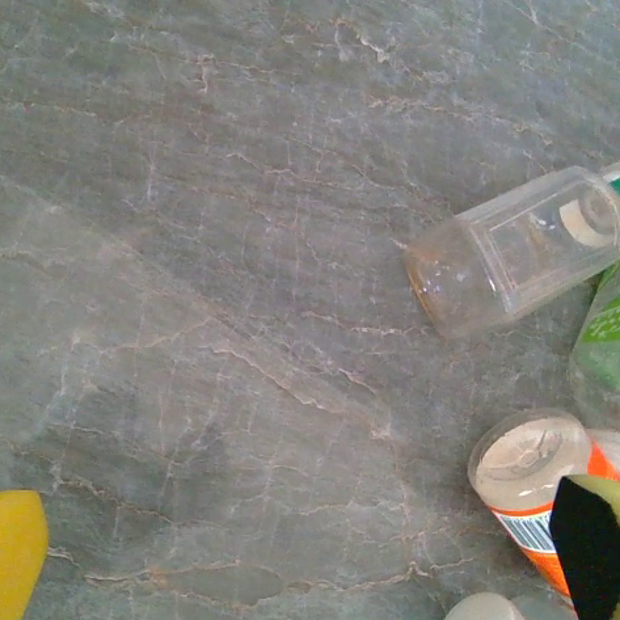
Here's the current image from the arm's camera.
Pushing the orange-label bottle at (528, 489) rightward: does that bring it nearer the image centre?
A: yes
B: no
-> B: no
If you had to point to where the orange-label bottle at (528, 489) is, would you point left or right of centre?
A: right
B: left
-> A: right
